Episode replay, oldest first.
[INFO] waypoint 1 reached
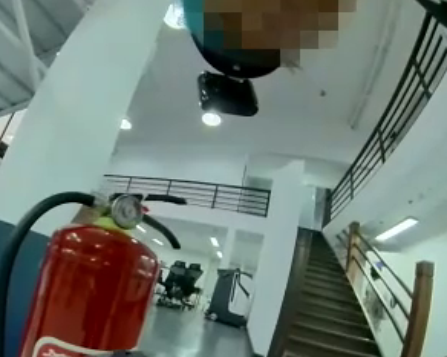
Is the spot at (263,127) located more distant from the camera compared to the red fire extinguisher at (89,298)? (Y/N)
Y
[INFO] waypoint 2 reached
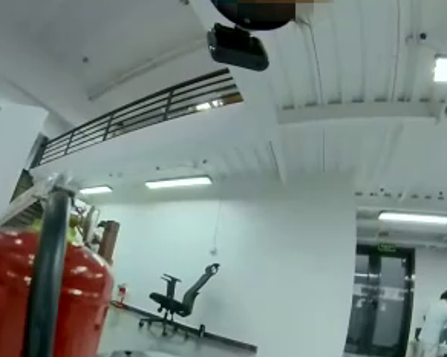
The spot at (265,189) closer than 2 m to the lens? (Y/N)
N
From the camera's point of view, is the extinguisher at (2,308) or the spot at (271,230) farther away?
The spot at (271,230)
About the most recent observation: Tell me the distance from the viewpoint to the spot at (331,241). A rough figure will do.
2.8 m
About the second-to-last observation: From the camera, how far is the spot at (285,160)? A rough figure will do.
6.6 m
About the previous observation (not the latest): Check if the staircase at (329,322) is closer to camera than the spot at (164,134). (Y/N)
Y
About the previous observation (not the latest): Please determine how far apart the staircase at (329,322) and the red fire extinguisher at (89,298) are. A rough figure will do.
2.9 m
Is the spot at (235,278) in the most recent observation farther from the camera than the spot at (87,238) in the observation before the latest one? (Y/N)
Y
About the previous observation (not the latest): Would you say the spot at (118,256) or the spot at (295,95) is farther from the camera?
The spot at (295,95)
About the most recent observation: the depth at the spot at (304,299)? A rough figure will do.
2.6 m
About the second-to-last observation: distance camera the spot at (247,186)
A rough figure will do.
6.8 m
